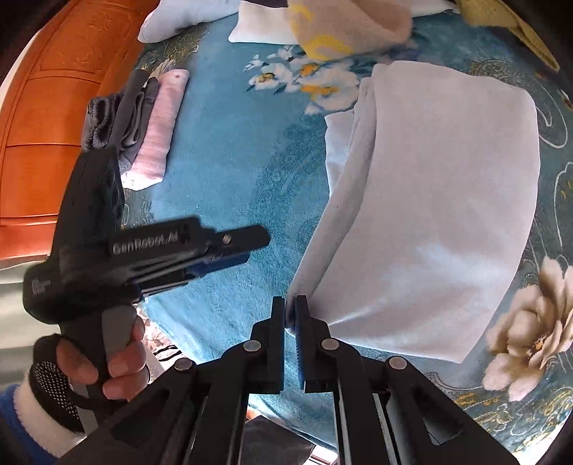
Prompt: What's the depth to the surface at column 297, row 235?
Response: 9 inches

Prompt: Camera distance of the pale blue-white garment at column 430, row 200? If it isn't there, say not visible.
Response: 5 inches

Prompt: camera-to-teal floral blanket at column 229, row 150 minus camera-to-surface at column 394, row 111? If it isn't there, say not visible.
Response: 6 inches

